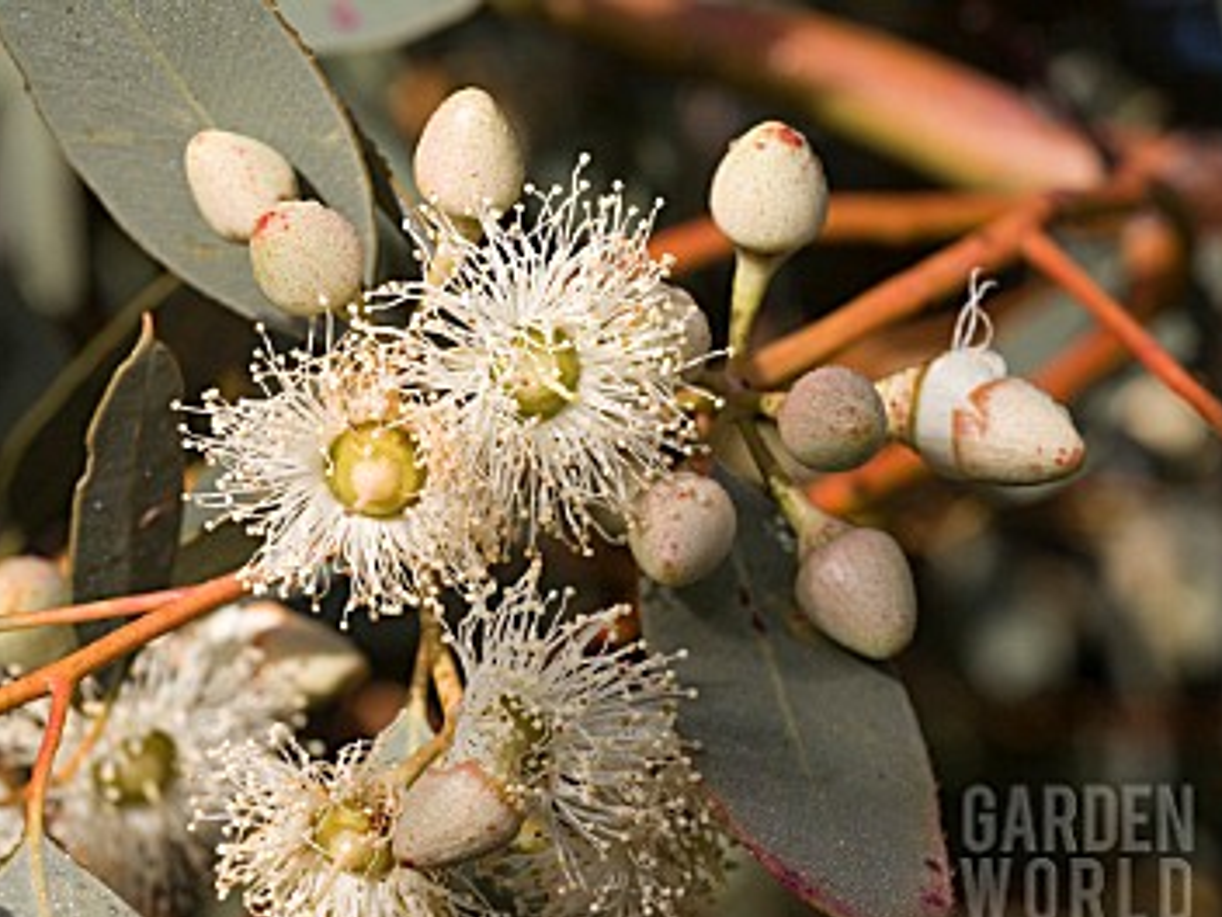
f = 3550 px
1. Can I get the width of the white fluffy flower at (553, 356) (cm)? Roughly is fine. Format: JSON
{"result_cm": 2}
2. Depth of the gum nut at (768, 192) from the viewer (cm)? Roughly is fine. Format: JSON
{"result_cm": 25}
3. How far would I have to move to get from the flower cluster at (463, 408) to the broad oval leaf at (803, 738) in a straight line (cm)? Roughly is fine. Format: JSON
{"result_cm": 3}
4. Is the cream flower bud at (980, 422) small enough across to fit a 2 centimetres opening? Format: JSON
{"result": true}
